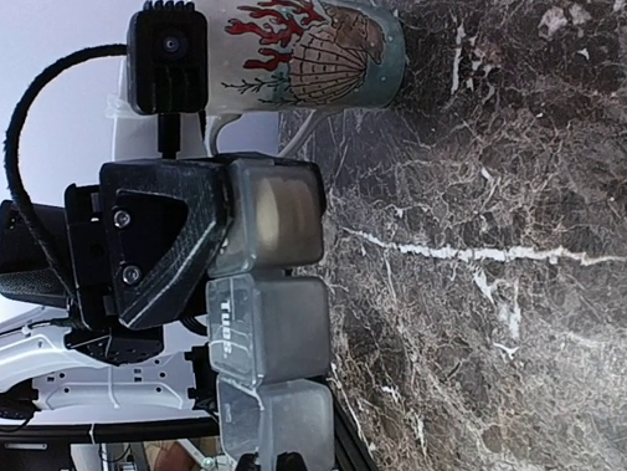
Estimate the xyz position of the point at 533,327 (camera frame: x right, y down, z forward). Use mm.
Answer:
(101, 40, 173)

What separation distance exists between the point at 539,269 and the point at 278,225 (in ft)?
0.416

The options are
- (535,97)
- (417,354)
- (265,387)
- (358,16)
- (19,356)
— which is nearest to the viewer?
(265,387)

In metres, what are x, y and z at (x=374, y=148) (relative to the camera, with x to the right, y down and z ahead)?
(0.047, -0.067, 0.323)

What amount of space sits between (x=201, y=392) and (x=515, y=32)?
0.451 meters

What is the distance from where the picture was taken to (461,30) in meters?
0.204

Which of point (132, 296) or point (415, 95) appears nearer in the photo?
point (132, 296)

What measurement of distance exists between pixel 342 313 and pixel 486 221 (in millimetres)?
225

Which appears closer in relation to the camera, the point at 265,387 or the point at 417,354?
the point at 265,387

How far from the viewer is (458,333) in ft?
0.753

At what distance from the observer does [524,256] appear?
0.588ft

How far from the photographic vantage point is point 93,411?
2.251 feet

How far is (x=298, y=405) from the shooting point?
0.100 meters

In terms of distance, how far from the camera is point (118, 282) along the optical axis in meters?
0.148

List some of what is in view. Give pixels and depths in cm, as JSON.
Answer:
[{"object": "mug", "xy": [304, 42], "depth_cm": 23.5}]

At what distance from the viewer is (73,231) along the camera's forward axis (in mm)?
161

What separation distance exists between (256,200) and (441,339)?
0.599 ft

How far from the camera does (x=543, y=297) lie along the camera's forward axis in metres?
0.167
